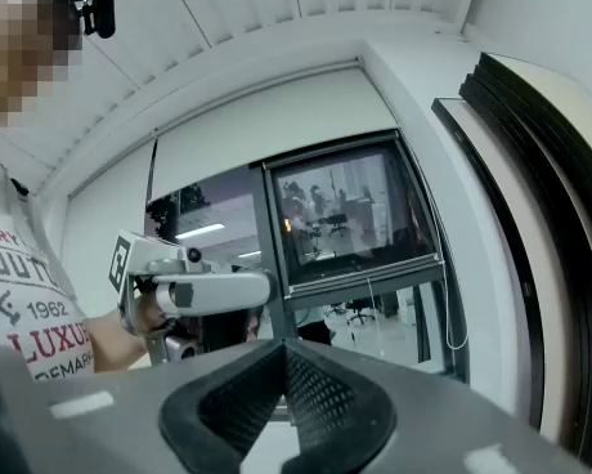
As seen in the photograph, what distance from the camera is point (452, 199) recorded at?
0.757 m

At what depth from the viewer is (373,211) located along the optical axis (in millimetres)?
1007

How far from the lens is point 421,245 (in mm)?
920

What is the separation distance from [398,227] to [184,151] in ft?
4.903

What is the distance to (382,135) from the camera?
105.7 cm

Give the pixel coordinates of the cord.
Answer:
(456, 308)

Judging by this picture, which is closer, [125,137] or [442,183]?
[442,183]

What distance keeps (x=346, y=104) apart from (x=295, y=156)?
0.507 m

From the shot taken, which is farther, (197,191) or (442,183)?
(197,191)

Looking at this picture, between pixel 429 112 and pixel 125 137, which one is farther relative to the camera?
pixel 125 137

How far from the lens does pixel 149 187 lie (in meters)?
1.230

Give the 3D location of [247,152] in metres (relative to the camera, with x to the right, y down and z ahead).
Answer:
(-0.296, -0.528, 1.143)

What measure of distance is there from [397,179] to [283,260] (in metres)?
0.778

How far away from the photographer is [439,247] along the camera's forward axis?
872mm

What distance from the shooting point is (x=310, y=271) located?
98.2 cm

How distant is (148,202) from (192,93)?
2.848 ft

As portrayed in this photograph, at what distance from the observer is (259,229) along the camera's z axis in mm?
1021

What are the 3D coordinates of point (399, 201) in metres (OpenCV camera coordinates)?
(0.564, -0.195, 0.995)
